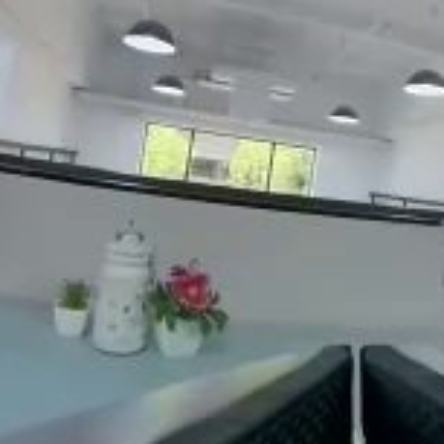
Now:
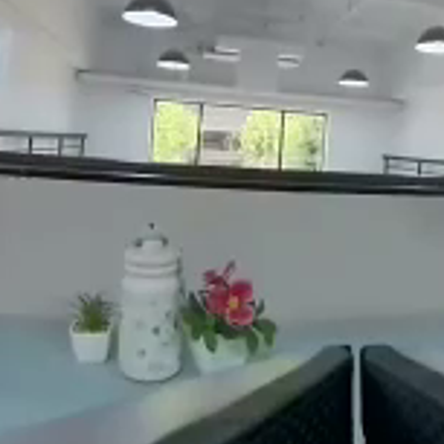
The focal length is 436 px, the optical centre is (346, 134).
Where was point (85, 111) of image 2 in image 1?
[79, 128]
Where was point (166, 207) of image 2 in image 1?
[155, 216]
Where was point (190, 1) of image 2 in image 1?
[189, 29]
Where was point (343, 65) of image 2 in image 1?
[334, 101]
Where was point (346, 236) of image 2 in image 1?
[301, 251]
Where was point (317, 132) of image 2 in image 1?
[306, 165]
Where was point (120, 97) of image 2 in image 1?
[114, 117]
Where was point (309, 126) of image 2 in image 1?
[298, 159]
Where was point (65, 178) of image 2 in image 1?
[69, 181]
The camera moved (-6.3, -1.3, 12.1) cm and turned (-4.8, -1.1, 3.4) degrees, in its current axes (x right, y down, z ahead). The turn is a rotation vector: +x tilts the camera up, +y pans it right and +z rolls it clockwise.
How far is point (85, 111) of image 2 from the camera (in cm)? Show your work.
In image 1: (79, 128)
Lens distortion: too large to triangulate
Estimated depth ~ 559.4 cm
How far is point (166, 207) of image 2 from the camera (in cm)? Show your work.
In image 1: (155, 216)
Lens distortion: too large to triangulate
Estimated depth ~ 66.6 cm
